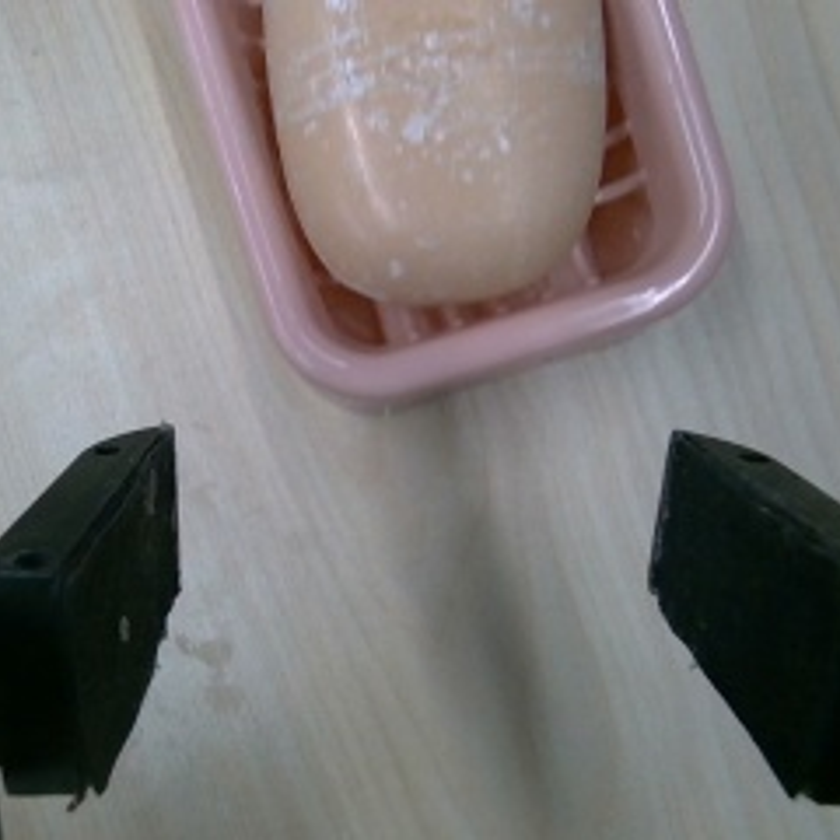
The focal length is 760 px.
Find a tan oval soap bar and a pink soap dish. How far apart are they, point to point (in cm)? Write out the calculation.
Tan oval soap bar: at (439, 96), depth ≈ 12.0 cm
Pink soap dish: at (386, 355), depth ≈ 13.4 cm
Difference across the image ≈ 4.1 cm
Depth difference = 13.4 - 12.0 = 1.4 cm
Total distance = sqrt(difference across the image^2 + depth difference^2) = sqrt(4.1^2 + 1.4^2) = 4.3 cm
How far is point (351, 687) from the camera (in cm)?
16.7
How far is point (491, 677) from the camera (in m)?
0.165
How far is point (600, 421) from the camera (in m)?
0.163
